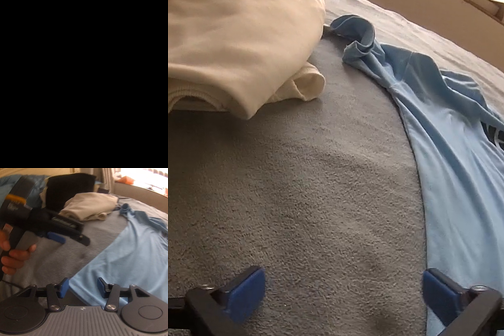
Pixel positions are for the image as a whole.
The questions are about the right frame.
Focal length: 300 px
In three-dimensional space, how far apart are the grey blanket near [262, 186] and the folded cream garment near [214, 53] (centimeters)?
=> 9.3
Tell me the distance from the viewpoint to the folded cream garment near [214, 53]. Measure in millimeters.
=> 175
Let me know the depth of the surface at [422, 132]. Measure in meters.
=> 0.282
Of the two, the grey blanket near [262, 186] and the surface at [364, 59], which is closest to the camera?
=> grey blanket near [262, 186]
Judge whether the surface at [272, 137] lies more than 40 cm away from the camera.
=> No
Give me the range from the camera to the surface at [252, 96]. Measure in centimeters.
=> 18.5
